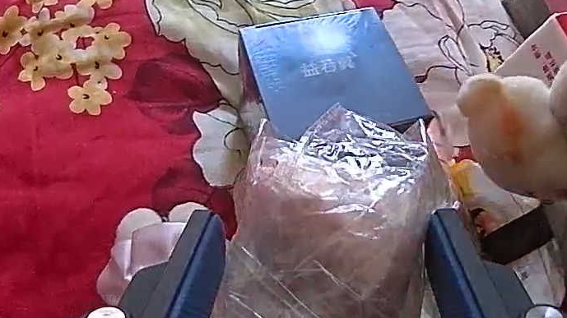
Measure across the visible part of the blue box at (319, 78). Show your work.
Real size ≈ 7.8 cm
Endpoints: (247, 90), (407, 65)
Apparent size = √((407 - 247)² + (90 - 65)²) = 162 px
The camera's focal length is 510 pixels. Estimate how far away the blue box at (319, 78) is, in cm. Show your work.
Depth = focal length · real size / apparent size = 510 · 7.8 / 162 = 24.6 cm
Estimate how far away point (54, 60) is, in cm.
26.4
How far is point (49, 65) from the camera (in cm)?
26.1
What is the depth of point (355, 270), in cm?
10.5
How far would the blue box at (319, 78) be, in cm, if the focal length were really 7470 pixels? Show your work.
Depth = focal length · real size / apparent size = 7470 · 7.8 / 162 = 359.7 cm
